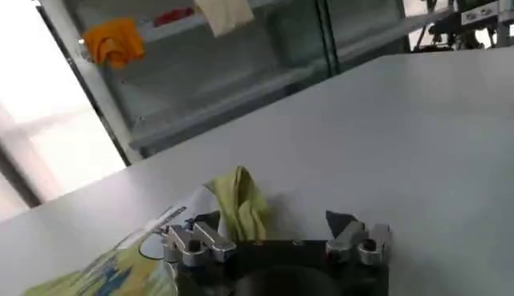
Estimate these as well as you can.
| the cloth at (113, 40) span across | 18.1 centimeters |
